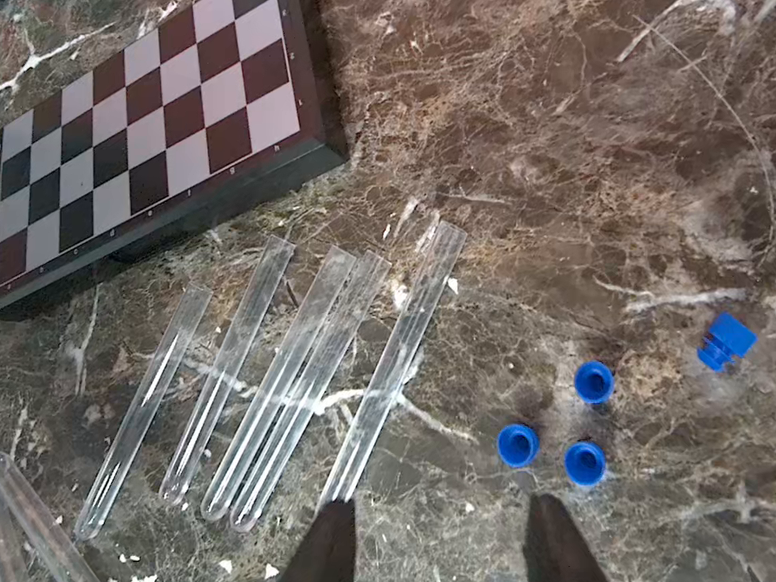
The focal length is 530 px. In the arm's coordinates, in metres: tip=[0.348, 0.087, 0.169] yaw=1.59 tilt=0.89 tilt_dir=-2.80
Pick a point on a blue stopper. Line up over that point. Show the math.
Blue stopper: at (516, 439)
Going straight down, the gripper lands at: (564, 476)
Offset right in the image ≈ -0.020 m
Offset up in the image ≈ 0.013 m
Image right, in the arm's axes = (cos(yaw), sin(yaw)) = (cos(1.59), sin(1.59)) = (-0.019, 1.000)
Image up, in the arm's axes = (-sin(yaw), cos(yaw)) = (-1.000, -0.019)
Move = offset right * image right + offset up * image up = -0.020 * (-0.019, 1.000) + 0.013 * (-1.000, -0.019) = (-0.013, -0.020) m
New position = tip + move = (0.348, 0.087) + (-0.013, -0.020) = (0.335, 0.067) m
Distance to move = sqrt((-0.013)^2 + (-0.020)^2) = 0.024 m
Lined up before the move (within 0.02 m)? 0.024 >= 0.02, so no
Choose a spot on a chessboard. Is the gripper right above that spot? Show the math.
Chessboard: at (198, 124)
Going straight down, the gripper lands at: (564, 476)
Offset right in the image ≈ -0.207 m
Offset up in the image ≈ 0.185 m
Image right, in the arm's axes = (cos(yaw), sin(yaw)) = (cos(1.59), sin(1.59)) = (-0.019, 1.000)
Image up, in the arm's axes = (-sin(yaw), cos(yaw)) = (-1.000, -0.019)
Move = offset right * image right + offset up * image up = -0.207 * (-0.019, 1.000) + 0.185 * (-1.000, -0.019) = (-0.181, -0.211) m
New position = tip + move = (0.348, 0.087) + (-0.181, -0.211) = (0.167, -0.124) m
Distance to move = sqrt((-0.181)^2 + (-0.211)^2) = 0.278 m
Lined up (within 0.02 m)? 0.278 >= 0.02, so no
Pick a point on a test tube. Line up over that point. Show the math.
Test tube: at (166, 359)
Going straight down, the gripper lands at: (564, 476)
Offset right in the image ≈ -0.242 m
Offset up in the image ≈ 0.056 m
Image right, in the arm's axes = (cos(yaw), sin(yaw)) = (cos(1.59), sin(1.59)) = (-0.019, 1.000)
Image up, in the arm's axes = (-sin(yaw), cos(yaw)) = (-1.000, -0.019)
Move = offset right * image right + offset up * image up = -0.242 * (-0.019, 1.000) + 0.056 * (-1.000, -0.019) = (-0.051, -0.243) m
New position = tip + move = (0.348, 0.087) + (-0.051, -0.243) = (0.297, -0.156) m
Distance to move = sqrt((-0.051)^2 + (-0.243)^2) = 0.248 m
Lined up before the move (within 0.02 m)? 0.248 >= 0.02, so no
